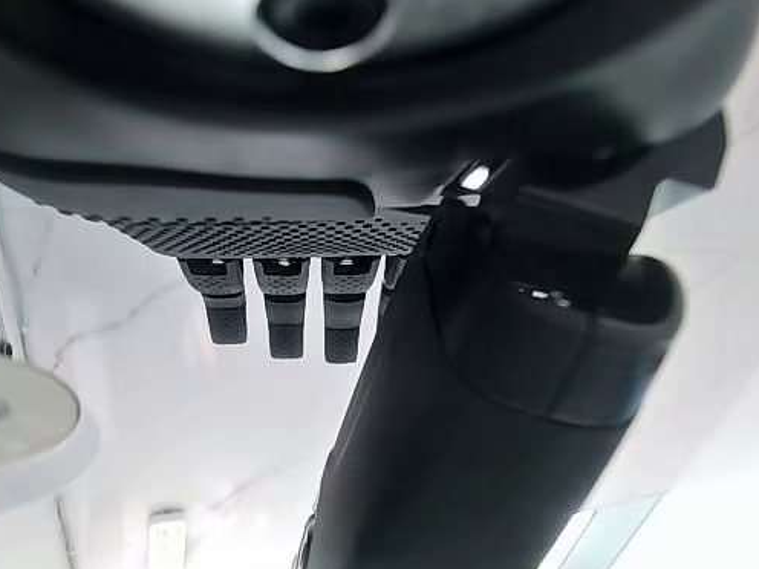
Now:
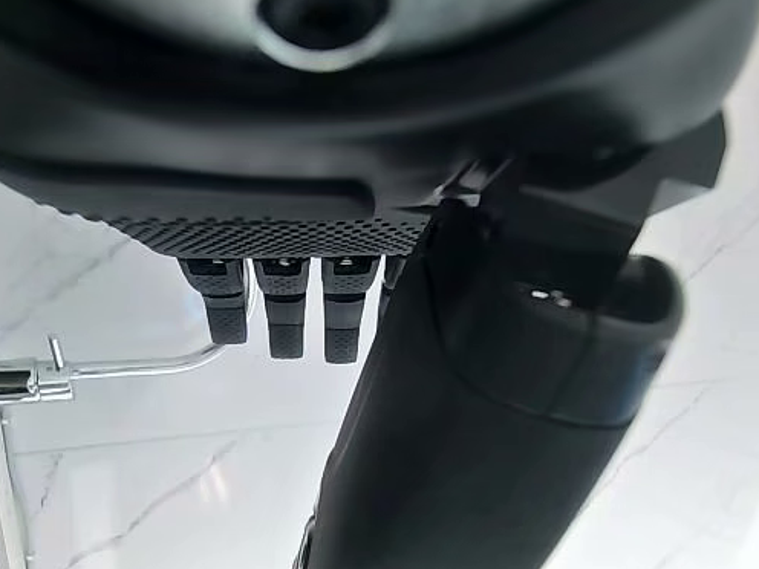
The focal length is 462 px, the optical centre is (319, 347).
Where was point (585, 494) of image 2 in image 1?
on the gripper
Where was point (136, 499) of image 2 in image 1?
[134, 296]
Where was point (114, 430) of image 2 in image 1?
hidden
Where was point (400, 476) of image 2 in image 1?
on the gripper
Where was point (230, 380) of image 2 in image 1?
hidden
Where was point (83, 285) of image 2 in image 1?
hidden
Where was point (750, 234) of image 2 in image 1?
out of view
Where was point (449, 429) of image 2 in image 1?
on the gripper
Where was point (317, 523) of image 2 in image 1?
on the gripper
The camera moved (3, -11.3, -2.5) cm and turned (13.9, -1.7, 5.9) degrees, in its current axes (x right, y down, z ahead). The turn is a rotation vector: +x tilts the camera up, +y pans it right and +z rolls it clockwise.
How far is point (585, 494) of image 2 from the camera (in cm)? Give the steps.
In image 1: it moves with the camera, so can't triangulate
Depth ≈ 7.2 cm
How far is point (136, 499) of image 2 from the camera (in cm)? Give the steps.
In image 1: (134, 296)
Lens distortion: small
Without the rotation = (134, 296) rotated by (-13.9, 1.7, -5.9) degrees = (150, 427)
Shift in y = 427 − 499 = -72 px
Pixels from centre = 427 − 347 = 80 px
Depth = (focal length × move down − pixels from centre × move ahead) ÷ shift = (462 × (-11.3) − 80 × (-2.5)) ÷ (-72) = (-5220.6 − (-200)) ÷ (-72) = -5020.6 ÷ (-72) = 69.7 cm
